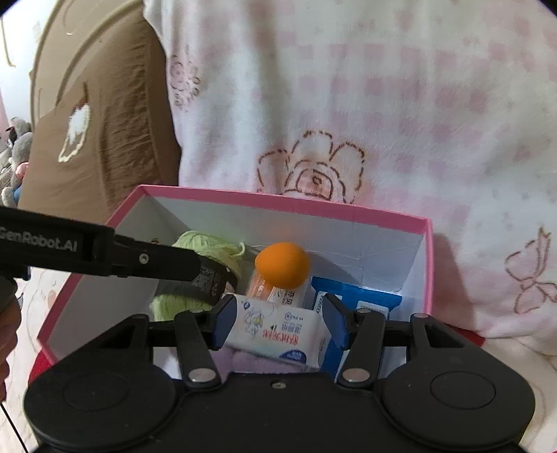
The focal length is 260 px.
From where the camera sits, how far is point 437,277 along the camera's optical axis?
7.23 inches

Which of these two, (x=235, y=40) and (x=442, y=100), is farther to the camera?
(x=235, y=40)

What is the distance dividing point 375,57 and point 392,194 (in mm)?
107

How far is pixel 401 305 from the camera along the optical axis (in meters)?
0.205

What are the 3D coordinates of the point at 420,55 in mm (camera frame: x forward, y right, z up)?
(132, 97, 120)

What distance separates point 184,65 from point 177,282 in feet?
0.703

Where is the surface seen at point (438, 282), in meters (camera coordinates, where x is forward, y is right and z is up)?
(0.185, 0.134, -0.045)

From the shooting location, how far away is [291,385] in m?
0.054

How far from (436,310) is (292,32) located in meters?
0.266

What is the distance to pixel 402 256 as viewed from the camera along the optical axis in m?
0.189

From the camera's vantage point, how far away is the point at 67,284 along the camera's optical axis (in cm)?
18.5

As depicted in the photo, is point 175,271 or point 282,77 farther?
point 282,77

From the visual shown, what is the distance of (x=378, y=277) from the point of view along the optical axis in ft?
0.706

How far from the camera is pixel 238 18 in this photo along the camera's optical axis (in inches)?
6.57

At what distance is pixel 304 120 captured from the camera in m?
0.200

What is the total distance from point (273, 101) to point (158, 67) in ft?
0.657

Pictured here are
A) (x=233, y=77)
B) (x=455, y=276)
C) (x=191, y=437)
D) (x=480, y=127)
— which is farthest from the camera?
(x=233, y=77)

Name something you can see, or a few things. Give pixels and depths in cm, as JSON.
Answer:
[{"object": "green yarn ball", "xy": [205, 246], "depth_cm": 23.5}, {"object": "pink box", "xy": [279, 203], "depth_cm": 20.2}, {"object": "orange egg-shaped sponge", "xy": [282, 263], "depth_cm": 20.8}, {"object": "blue packet", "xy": [355, 295], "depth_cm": 21.7}, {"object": "white tissue pack", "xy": [279, 331], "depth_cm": 18.1}]
